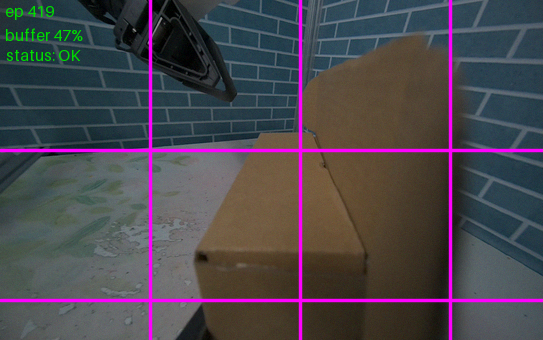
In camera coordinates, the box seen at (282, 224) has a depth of six centimetres.
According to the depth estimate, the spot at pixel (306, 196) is eight centimetres from the camera.
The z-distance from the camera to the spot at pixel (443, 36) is thirty-seven centimetres.
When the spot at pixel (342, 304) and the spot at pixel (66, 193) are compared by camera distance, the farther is the spot at pixel (66, 193).
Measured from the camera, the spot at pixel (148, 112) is fifty-three centimetres away.
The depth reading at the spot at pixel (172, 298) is twenty-one centimetres.
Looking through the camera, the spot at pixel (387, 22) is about forty-five centimetres away.
